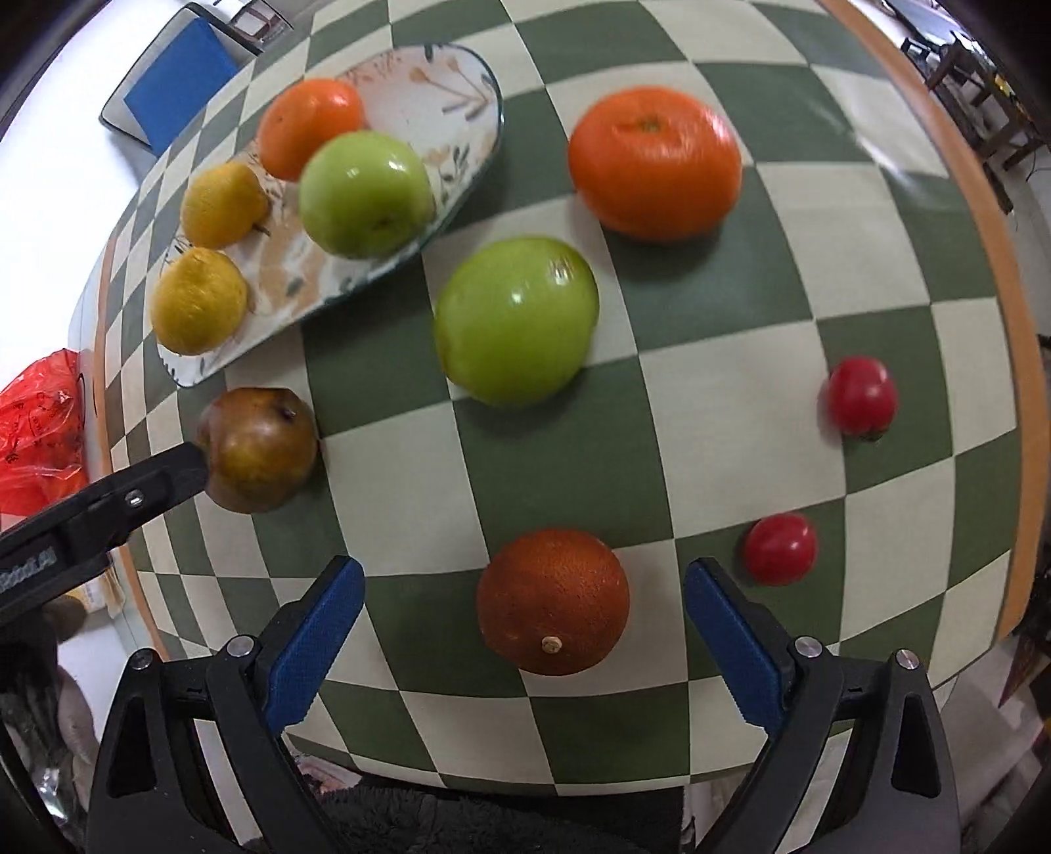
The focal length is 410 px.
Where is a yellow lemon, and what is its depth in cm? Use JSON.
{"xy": [198, 303], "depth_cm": 14.2}
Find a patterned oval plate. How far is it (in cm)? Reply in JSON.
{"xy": [435, 108], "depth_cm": 14.6}
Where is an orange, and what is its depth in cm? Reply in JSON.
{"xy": [655, 161], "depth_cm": 9.8}
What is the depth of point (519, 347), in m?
0.12
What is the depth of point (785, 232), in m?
0.12
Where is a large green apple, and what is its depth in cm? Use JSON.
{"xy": [516, 313], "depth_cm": 11.3}
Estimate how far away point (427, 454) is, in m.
0.17
